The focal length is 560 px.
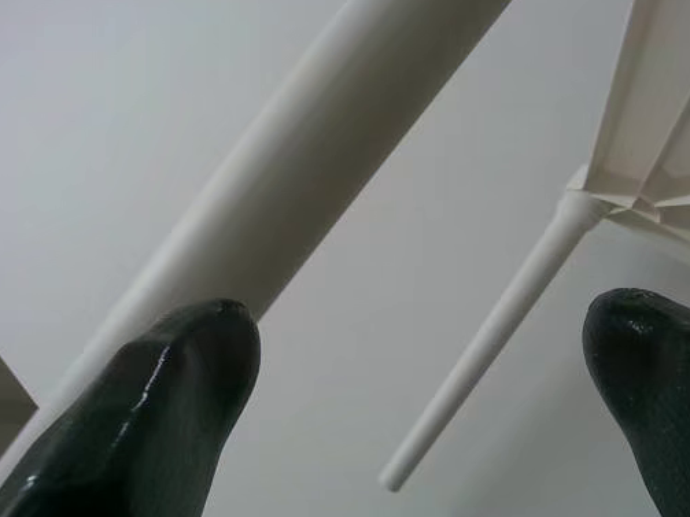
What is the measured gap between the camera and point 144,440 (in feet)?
0.209

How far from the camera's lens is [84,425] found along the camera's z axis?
0.206 ft

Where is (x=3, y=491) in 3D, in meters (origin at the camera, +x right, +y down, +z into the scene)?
(-0.036, 0.025, 0.061)

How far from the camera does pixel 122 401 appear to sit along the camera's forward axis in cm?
6.5

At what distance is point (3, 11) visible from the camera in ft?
2.907

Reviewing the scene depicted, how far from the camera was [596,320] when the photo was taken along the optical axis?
95 mm

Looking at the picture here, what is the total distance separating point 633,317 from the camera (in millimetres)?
85

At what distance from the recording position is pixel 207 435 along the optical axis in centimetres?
8.5

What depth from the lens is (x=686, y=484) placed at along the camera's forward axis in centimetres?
7.2

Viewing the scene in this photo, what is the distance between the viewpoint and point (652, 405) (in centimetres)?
8.3
